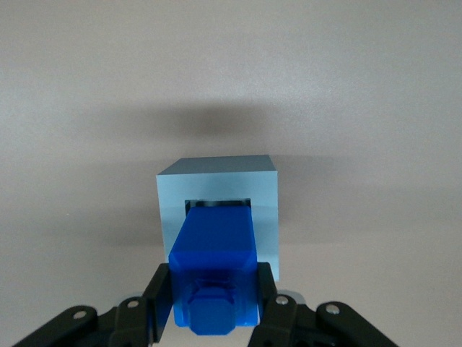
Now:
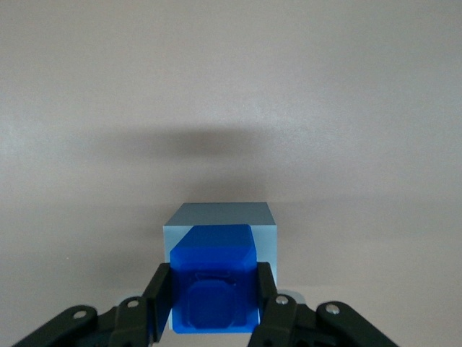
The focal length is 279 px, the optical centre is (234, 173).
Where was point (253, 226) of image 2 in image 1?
[252, 173]
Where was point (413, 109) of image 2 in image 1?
[433, 51]
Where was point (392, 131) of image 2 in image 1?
[408, 76]
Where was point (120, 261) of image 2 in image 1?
[116, 217]
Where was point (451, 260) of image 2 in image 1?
out of view
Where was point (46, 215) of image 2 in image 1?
[39, 170]
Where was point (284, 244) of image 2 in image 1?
[287, 200]
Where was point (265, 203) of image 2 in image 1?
[267, 155]
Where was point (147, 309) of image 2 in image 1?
on the gripper
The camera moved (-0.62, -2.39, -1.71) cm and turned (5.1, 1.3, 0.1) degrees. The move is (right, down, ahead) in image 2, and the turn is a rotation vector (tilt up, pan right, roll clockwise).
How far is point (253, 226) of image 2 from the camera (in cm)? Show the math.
Same point in image 1: (252, 173)
Lens distortion: small
With the camera's turn undone = (252, 173) rotated by (-5.1, -1.3, -0.1) degrees = (246, 198)
Parallax in y = 198 - 226 = -28 px
Pixels from centre = 198 - 173 = 25 px
Depth = (focal length * move down - pixels from centre * move ahead) / parallax = (279 * (-2.39) - 25 * (-1.71)) / (-28) = (-666.81 - (-42.75)) / (-28) = -624.06 / (-28) = 22.3 cm
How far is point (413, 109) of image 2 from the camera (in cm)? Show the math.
Same point in image 1: (433, 51)
Lens distortion: small
With the camera's turn undone = (433, 51) rotated by (-5.1, -1.3, -0.1) degrees = (417, 81)
Parallax in y = 81 - 109 = -28 px
Pixels from centre = 81 - 173 = -92 px
Depth = (focal length * move down - pixels from centre * move ahead) / parallax = (279 * (-2.39) - (-92) * (-1.71)) / (-28) = (-666.81 - 157.32) / (-28) = -824.13 / (-28) = 29.4 cm
